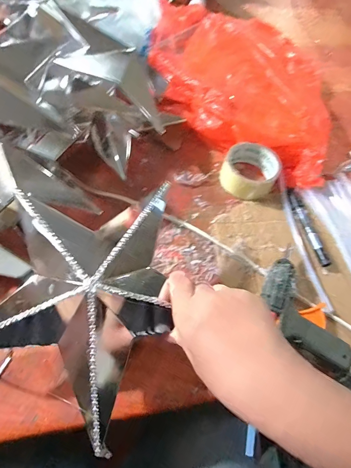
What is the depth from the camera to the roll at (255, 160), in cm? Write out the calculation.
Opposite edges: (219, 171), (281, 171)
Actual size across the view ≈ 9.7 cm
Size in the image = 281 - 219 = 62 px
Focal length ≈ 290 px
Depth = focal length · actual size / size in the image = 290 · 9.7 / 62 = 45.4 cm
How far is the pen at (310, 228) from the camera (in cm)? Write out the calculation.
Opposite edges: (288, 188), (328, 267)
Actual size across the view ≈ 13.0 cm
Size in the image = √((328 - 288)² + (267 - 188)²) = 89 px
Depth = focal length · actual size / size in the image = 290 · 13.0 / 89 = 42.4 cm
